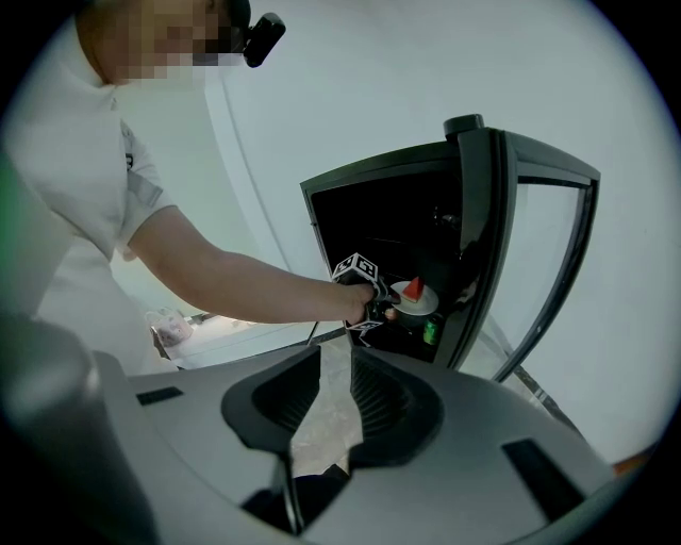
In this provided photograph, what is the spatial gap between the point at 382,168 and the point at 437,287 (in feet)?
1.385

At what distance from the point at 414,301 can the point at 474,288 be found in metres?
0.321

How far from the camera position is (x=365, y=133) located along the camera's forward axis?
25.68 inches

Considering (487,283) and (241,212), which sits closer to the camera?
(487,283)

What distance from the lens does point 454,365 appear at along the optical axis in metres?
0.198

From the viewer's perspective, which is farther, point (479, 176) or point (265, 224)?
point (265, 224)

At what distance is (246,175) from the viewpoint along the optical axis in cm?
62.9

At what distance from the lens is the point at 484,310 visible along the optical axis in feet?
0.443

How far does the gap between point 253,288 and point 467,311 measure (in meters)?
0.267

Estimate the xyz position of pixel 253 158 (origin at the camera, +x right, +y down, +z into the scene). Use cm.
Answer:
(-40.5, -52.4, 60.5)

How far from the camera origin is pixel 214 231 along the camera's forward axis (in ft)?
2.517

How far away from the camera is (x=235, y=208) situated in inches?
28.94

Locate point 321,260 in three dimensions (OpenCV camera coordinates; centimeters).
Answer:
(-10.9, -5.9, 90.9)

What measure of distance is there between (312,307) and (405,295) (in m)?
0.314

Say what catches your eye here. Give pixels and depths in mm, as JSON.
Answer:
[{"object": "green can", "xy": [431, 332], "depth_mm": 498}, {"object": "plate", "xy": [420, 302], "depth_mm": 438}]

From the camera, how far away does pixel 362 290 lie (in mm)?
332

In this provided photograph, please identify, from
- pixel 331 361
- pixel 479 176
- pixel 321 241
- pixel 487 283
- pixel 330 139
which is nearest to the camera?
pixel 479 176

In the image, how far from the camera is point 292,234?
810 millimetres
